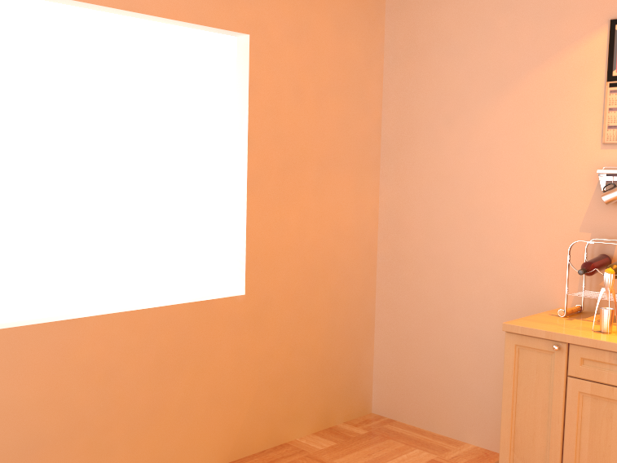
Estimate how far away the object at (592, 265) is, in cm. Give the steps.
Endpoints: (578, 273), (610, 257)
Physical span: about 17.5 cm
Span in the image = sqrt((610 - 578)^2 + (273 - 257)^2) = 36 px
Focal length: about 720 px
Distance = focal length * physical span / span in the image = 720 * 17.5 / 36 = 350.0 cm
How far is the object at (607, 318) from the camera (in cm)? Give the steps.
Endpoints: (607, 306), (604, 333)
Physical span: about 11.6 cm
Span in the image = sqrt((607 - 604)^2 + (333 - 306)^2) = 27 px
Distance = focal length * physical span / span in the image = 720 * 11.6 / 27 = 309.3 cm
